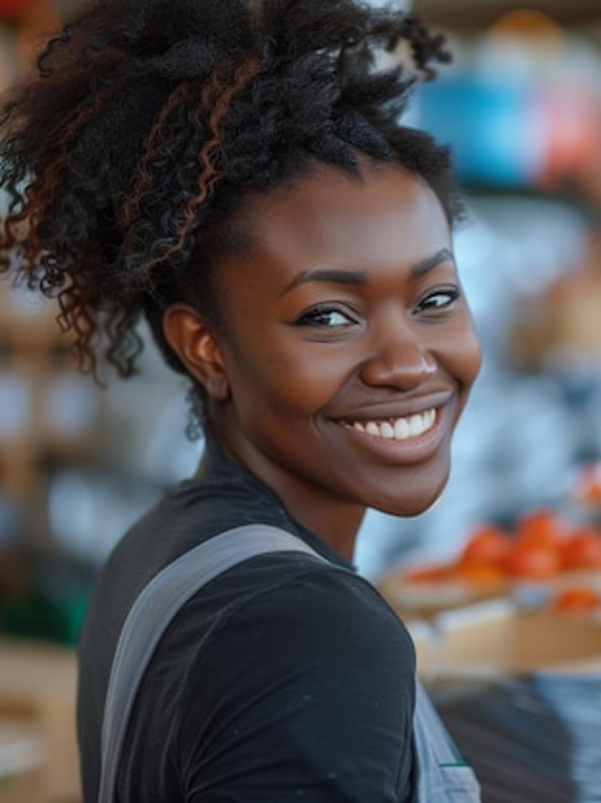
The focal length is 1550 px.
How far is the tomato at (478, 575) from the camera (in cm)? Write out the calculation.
Edges: (460, 576), (504, 574)
Actual size ≈ 7.8 cm
Size in the image = √((504 - 460)² + (576 - 574)²) = 44 px
Distance from the camera = focal length × actual size / size in the image = 1550 × 7.8 / 44 = 274.8 cm
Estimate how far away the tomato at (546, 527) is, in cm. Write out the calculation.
Edges: (517, 529), (570, 534)
Actual size ≈ 9.9 cm
Size in the image = √((570 - 517)² + (534 - 529)²) = 53 px
Distance from the camera = focal length × actual size / size in the image = 1550 × 9.9 / 53 = 289.5 cm
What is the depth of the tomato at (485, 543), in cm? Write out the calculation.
Edges: (464, 546), (511, 546)
Actual size ≈ 8.5 cm
Size in the image = 511 - 464 = 47 px
Distance from the camera = focal length × actual size / size in the image = 1550 × 8.5 / 47 = 280.3 cm
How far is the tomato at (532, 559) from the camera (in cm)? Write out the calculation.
Edges: (504, 561), (560, 561)
Actual size ≈ 9.7 cm
Size in the image = 560 - 504 = 56 px
Distance from the camera = focal length × actual size / size in the image = 1550 × 9.7 / 56 = 268.5 cm
